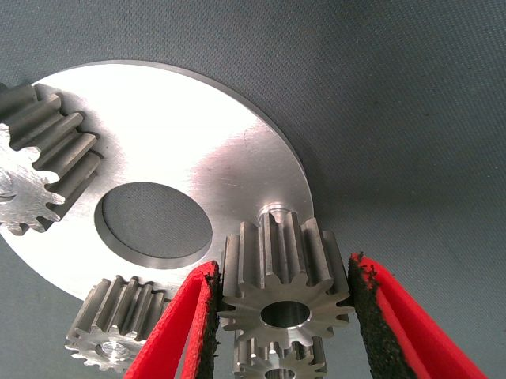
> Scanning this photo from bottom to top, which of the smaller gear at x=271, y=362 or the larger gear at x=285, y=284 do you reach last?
the larger gear
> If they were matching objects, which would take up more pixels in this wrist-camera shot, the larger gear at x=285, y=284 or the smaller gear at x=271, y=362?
the larger gear
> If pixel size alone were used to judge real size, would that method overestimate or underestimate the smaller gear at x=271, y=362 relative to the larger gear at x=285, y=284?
underestimate
